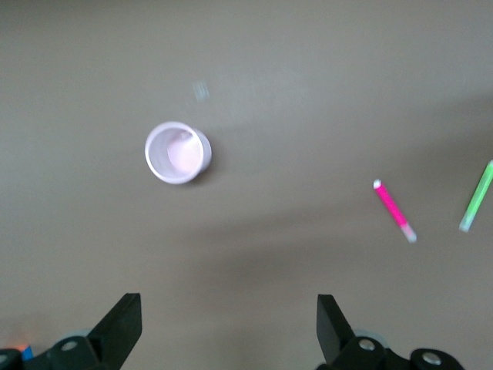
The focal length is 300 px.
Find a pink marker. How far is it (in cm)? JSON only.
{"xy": [379, 186], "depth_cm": 53.9}
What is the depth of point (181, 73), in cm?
51.9
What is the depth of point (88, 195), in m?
0.555
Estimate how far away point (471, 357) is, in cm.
58.6
